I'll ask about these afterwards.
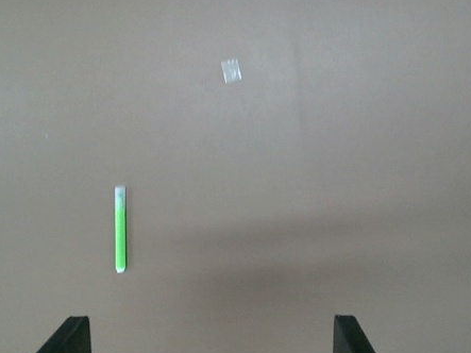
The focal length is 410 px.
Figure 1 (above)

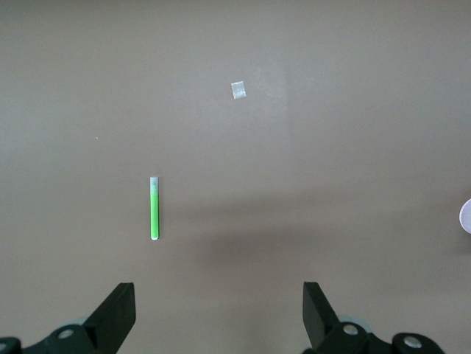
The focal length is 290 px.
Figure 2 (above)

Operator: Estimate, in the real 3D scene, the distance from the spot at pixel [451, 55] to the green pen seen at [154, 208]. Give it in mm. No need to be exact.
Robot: The estimated distance from the green pen seen at [154, 208] to the spot at pixel [451, 55] is 640 millimeters.
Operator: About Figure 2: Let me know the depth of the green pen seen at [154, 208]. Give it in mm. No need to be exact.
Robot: From where the picture was taken, the green pen seen at [154, 208] is about 591 millimeters away.
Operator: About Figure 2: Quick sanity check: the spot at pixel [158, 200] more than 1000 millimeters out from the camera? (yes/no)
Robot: no
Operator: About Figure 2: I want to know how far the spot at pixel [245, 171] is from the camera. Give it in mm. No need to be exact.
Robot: The camera sees the spot at pixel [245, 171] at a depth of 574 millimeters.
